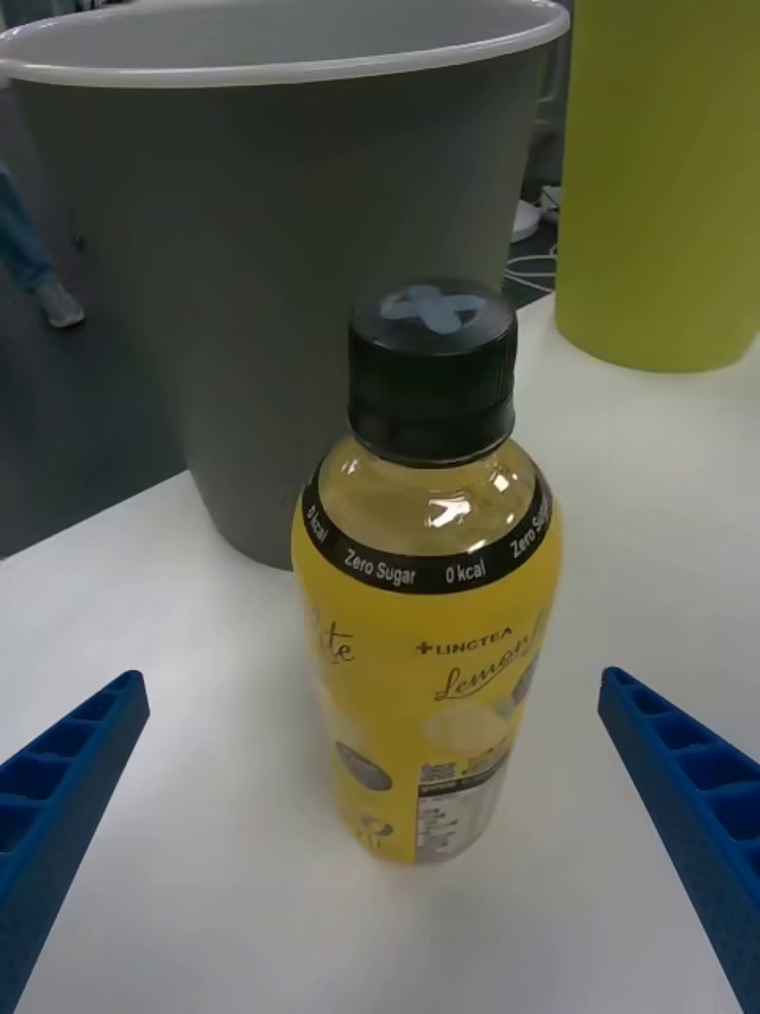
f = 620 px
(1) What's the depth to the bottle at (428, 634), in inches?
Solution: 4.9 in.
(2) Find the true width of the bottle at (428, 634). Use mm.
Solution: 57 mm.
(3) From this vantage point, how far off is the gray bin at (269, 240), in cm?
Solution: 19.3 cm.
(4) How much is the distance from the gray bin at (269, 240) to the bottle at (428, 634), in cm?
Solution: 13.6 cm.
